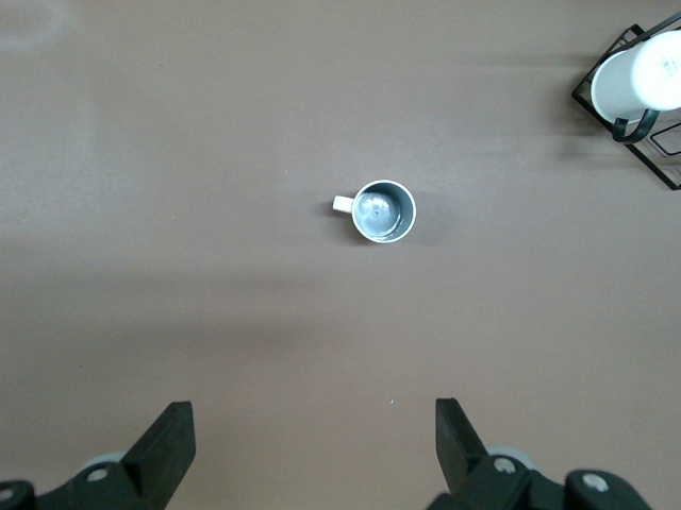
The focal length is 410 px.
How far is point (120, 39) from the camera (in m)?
0.597
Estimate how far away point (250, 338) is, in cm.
64.2
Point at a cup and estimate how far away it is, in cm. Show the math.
Location: (381, 209)
Opposite edges: (360, 190), (407, 232)
Apparent size = sqrt((407 - 360)^2 + (232 - 190)^2) = 63 px
Physical size: about 9.0 cm
Distance = focal length * physical size / apparent size = 410 * 9.0 / 63 = 58.6 cm
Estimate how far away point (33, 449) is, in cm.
65.5
